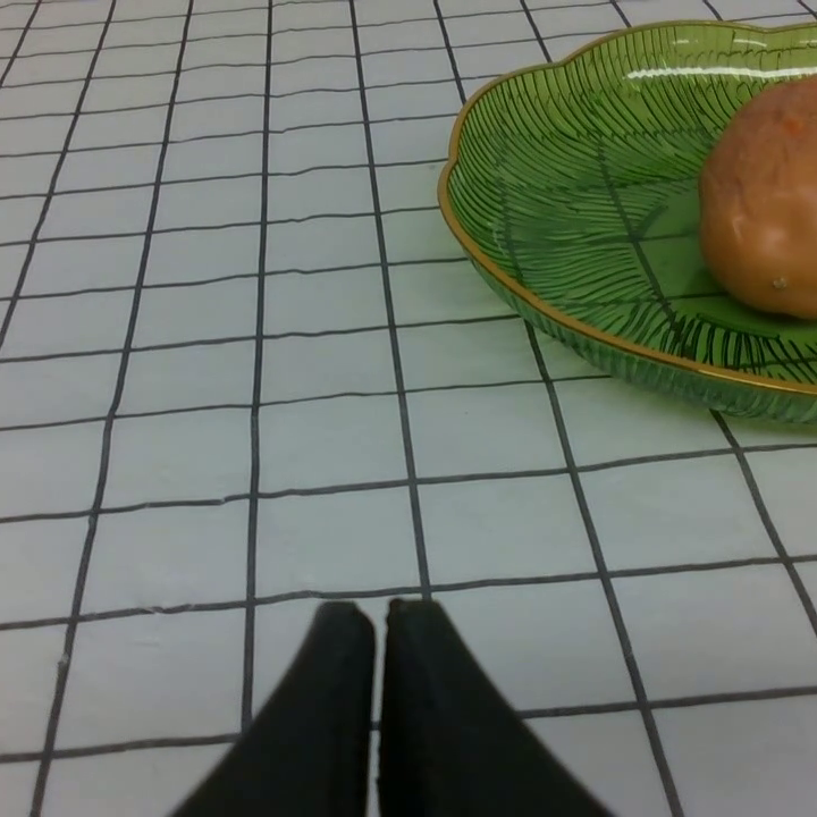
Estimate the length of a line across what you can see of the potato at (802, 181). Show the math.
Real size ~ 8.2 cm
Opposite edges: (802, 78), (802, 318)
Size in the image = 318 - 78 = 240 px
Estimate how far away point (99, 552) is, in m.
0.30
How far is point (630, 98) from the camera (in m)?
0.43
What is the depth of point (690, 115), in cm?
43.2
